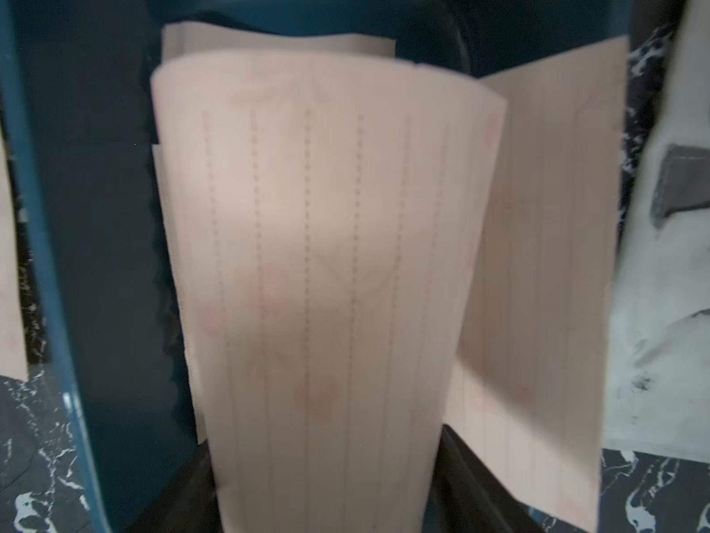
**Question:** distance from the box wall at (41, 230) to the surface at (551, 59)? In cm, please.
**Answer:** 15.3 cm.

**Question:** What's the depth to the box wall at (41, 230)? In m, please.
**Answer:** 0.080 m.

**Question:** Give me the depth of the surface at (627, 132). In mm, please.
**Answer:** 160 mm.

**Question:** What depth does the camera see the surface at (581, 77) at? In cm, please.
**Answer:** 8.6 cm.

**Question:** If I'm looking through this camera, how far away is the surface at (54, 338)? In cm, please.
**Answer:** 8.6 cm.

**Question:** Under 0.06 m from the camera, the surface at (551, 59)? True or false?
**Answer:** False.

